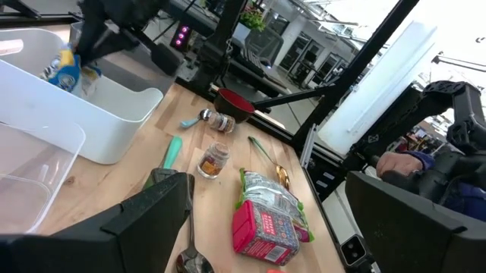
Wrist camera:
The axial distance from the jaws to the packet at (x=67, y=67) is 0.217 metres.
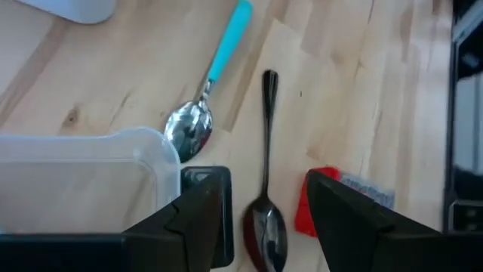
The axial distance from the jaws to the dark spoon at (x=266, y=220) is 0.081 metres.
